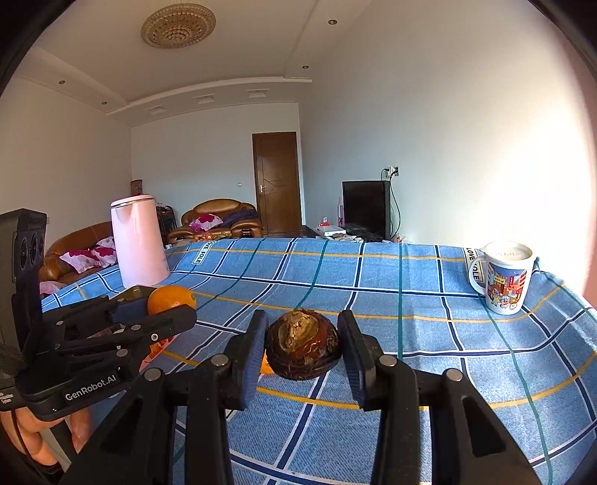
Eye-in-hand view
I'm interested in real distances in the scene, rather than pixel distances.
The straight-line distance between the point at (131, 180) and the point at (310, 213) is 3.72m.
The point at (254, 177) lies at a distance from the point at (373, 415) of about 4.49m.
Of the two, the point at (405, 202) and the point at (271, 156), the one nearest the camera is the point at (405, 202).
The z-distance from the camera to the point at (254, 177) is 4.21m.
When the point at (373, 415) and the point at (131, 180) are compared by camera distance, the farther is the point at (131, 180).
